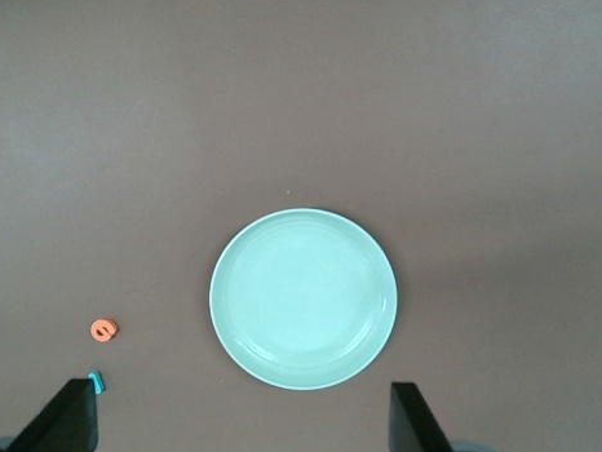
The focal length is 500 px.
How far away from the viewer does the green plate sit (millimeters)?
553 millimeters

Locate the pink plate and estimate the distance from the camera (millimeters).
I can't spot any pink plate.

